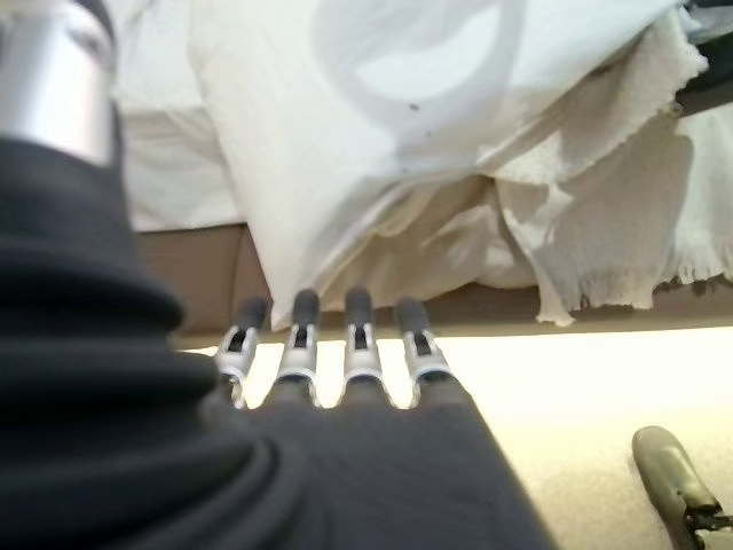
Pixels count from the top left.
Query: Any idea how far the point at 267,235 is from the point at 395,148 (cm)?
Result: 14.1 cm
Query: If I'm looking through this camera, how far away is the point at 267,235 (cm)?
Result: 34.2 cm
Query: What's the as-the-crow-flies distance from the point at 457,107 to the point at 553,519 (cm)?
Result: 53.9 cm
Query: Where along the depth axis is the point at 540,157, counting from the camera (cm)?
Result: 33.0 cm
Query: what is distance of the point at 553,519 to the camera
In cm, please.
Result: 48.9 cm
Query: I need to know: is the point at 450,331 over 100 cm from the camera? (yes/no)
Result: no
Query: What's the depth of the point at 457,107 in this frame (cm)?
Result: 29.4 cm
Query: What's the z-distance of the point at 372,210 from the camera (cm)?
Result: 30.5 cm
